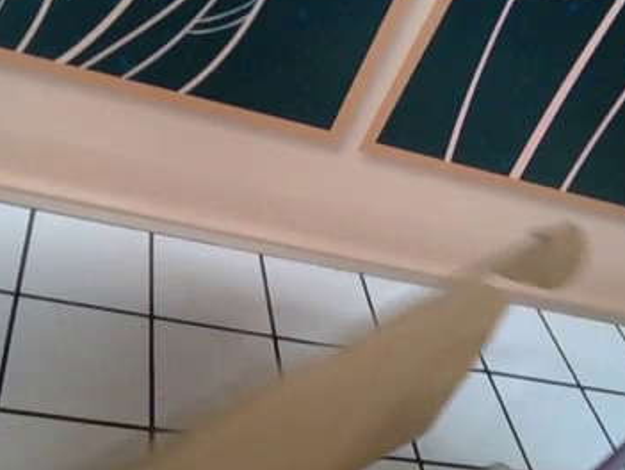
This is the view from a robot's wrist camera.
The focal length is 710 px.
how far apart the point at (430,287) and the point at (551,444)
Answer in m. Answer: 0.178 m.
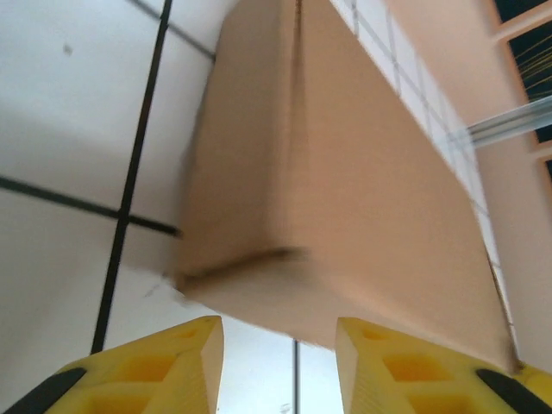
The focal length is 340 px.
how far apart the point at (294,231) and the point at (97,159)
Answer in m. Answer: 0.078 m.
